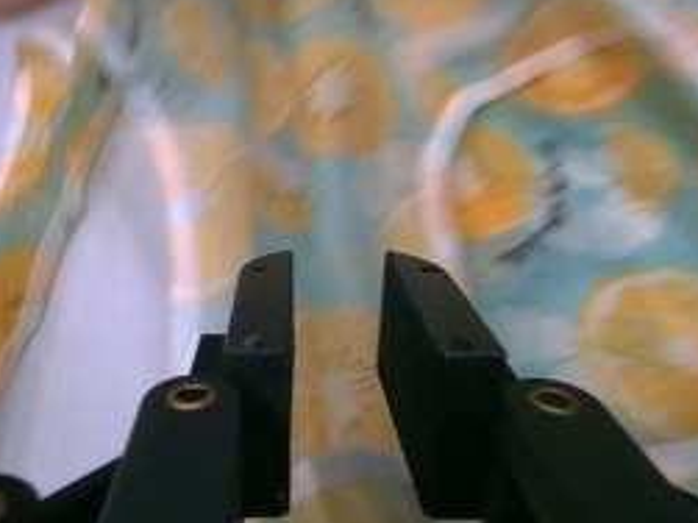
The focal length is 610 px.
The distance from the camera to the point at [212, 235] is 174 mm.
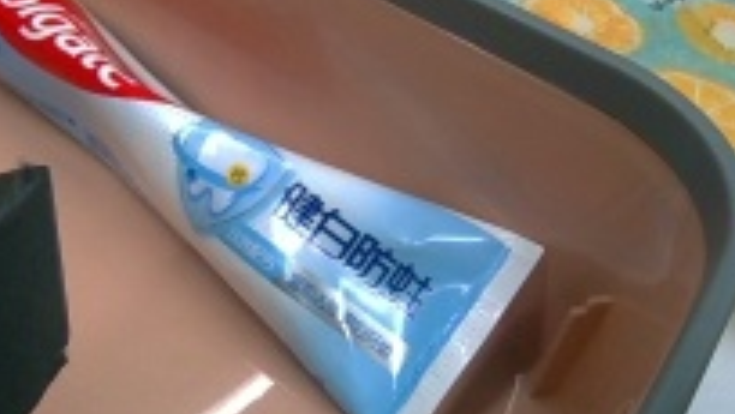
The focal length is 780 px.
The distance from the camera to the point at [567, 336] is 183 mm.
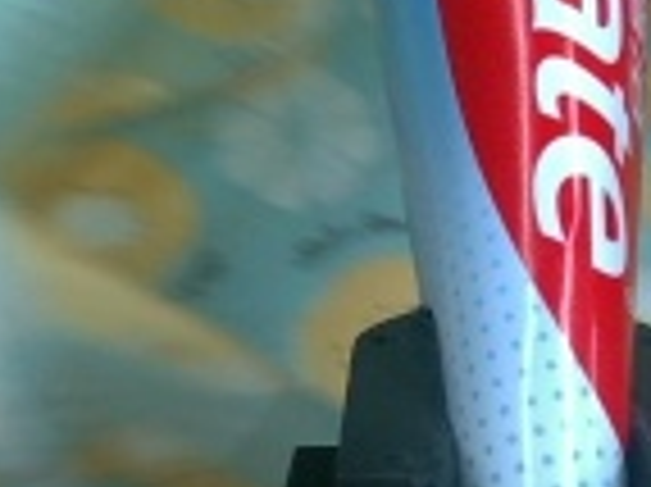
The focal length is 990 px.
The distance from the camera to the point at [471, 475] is 81 mm.
